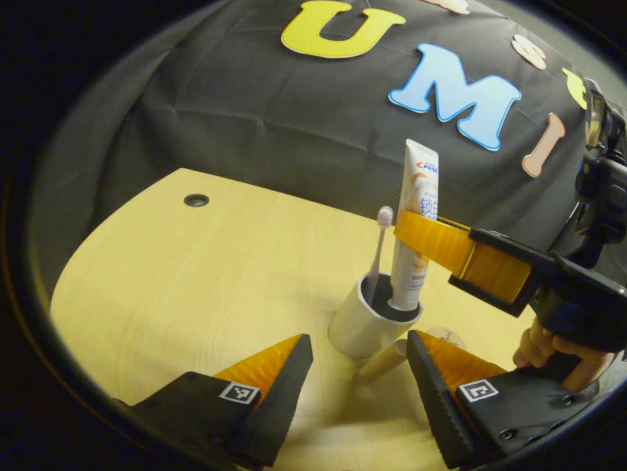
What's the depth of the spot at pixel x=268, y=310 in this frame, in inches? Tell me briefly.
The distance between the lens and the spot at pixel x=268, y=310 is 11.2 inches.
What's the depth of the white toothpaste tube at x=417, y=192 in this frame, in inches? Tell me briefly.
The distance between the lens and the white toothpaste tube at x=417, y=192 is 6.3 inches.
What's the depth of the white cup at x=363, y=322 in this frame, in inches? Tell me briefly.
The distance between the lens and the white cup at x=363, y=322 is 8.2 inches.
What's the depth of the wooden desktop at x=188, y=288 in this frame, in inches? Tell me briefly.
The distance between the lens and the wooden desktop at x=188, y=288 is 10.7 inches.
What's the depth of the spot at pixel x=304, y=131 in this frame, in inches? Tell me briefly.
The distance between the lens and the spot at pixel x=304, y=131 is 21.3 inches.
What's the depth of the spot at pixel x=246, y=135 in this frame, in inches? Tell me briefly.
The distance between the lens and the spot at pixel x=246, y=135 is 22.0 inches.
